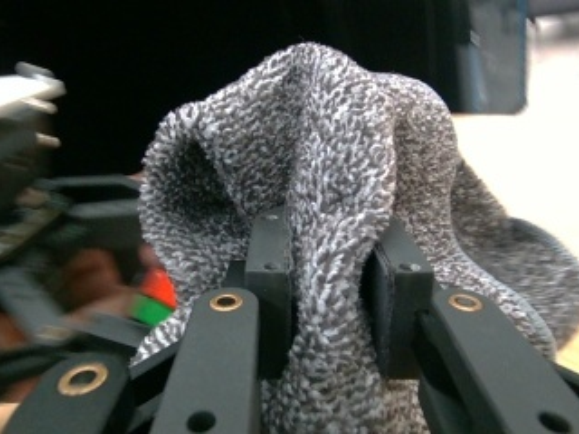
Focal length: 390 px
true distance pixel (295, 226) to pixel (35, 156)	14.0 centimetres.
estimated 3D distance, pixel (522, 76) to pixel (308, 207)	203.7 centimetres.
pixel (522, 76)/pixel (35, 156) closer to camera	Pixel (35, 156).
